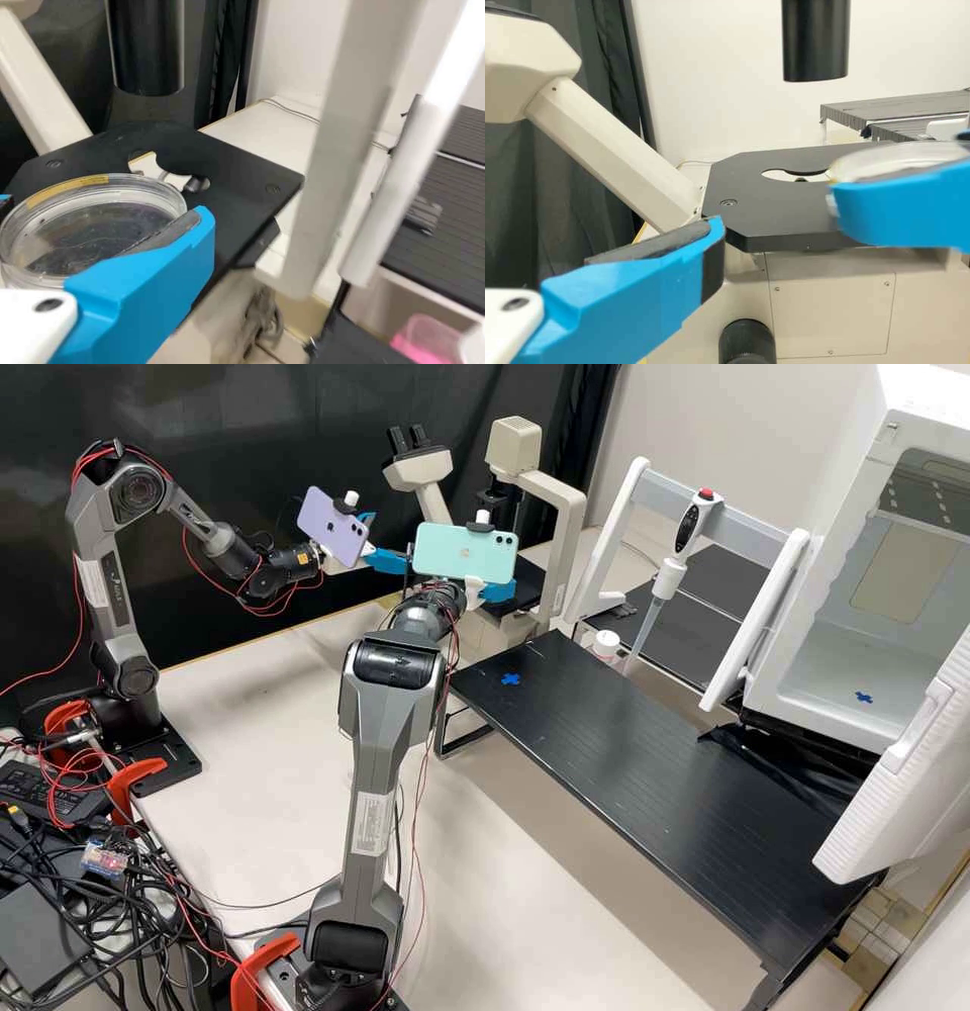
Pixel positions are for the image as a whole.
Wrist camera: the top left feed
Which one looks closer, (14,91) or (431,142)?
(431,142)

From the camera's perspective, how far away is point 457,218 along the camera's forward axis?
33.5cm

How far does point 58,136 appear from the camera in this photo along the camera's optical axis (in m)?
0.304

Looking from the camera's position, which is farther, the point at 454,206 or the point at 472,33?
the point at 454,206

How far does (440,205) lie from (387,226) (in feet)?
0.541

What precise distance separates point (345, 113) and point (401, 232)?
0.599 ft

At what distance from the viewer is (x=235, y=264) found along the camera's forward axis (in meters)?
0.231

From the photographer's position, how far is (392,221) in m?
0.223

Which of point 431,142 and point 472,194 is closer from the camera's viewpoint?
point 431,142

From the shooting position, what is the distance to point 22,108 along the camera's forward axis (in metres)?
0.295

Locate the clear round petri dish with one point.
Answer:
(96, 227)

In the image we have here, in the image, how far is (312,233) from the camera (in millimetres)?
208

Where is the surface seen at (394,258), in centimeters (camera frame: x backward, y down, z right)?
(-27.5, 6.1, 12.2)

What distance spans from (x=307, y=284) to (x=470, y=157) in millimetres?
356

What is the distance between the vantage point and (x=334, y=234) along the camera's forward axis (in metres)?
0.208

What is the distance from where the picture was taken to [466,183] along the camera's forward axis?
1.293ft

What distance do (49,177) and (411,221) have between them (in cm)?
30.5

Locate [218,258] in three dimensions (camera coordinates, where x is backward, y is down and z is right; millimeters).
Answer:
(-222, 50, -15)
